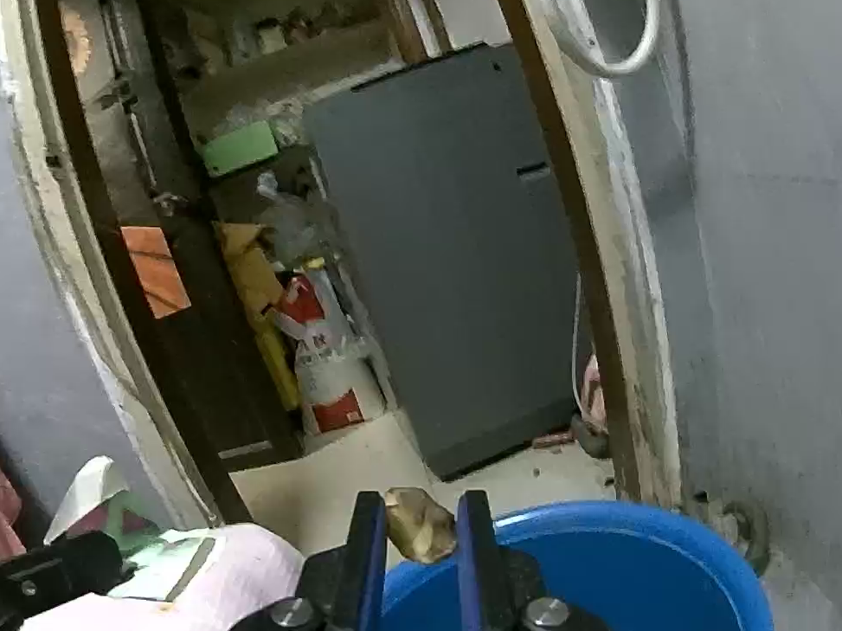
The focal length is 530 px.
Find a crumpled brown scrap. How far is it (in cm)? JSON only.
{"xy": [421, 520], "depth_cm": 12.2}
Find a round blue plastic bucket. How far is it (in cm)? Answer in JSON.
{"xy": [730, 589], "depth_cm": 23.8}
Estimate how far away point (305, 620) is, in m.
0.08
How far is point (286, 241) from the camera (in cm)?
158.6
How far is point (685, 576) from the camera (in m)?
0.28
